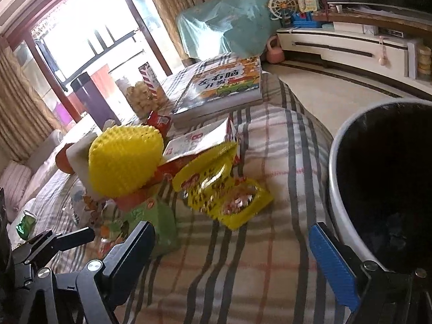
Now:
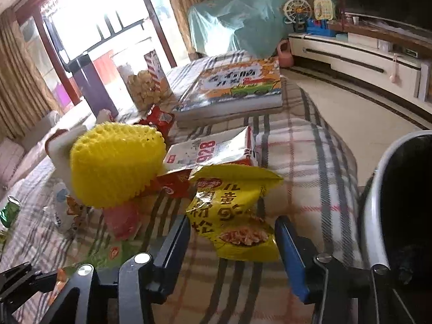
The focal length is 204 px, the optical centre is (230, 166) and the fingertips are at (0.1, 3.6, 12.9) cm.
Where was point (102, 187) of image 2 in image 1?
[116, 179]
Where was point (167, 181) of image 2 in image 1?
[167, 169]
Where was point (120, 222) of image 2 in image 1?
[132, 209]
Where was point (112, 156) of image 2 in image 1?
[121, 152]
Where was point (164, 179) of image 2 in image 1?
[164, 167]
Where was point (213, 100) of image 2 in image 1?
[202, 101]
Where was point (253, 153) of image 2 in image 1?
[235, 139]
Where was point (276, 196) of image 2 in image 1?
[252, 168]
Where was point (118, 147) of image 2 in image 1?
[125, 145]
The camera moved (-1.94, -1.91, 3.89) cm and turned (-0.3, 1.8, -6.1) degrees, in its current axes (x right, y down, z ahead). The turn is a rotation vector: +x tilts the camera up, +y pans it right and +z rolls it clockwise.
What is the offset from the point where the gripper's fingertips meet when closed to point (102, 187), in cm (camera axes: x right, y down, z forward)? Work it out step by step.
In image 1: (116, 179)
Lens distortion: too large to triangulate
Depth by eye ≈ 13.5 cm
Right of the camera ≈ -9.9 cm
Down from the camera ≈ 1.6 cm
Offset = (right, down, depth) − fingertips = (-9.9, 1.6, 13.5) − (0.1, 3.6, 12.9) = (-10.0, -2.0, 0.6) cm
If I closed now, would that point be between the fingertips? no
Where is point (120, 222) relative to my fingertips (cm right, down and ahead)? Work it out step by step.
In image 1: (132, 209)
Lens distortion: too large to triangulate
Depth by eye ≈ 17.1 cm
Right of the camera ≈ -10.5 cm
Down from the camera ≈ 5.4 cm
Offset = (right, down, depth) − fingertips = (-10.5, 5.4, 17.1) − (0.1, 3.6, 12.9) = (-10.6, 1.8, 4.2) cm
If I closed now, would that point be between the fingertips? no
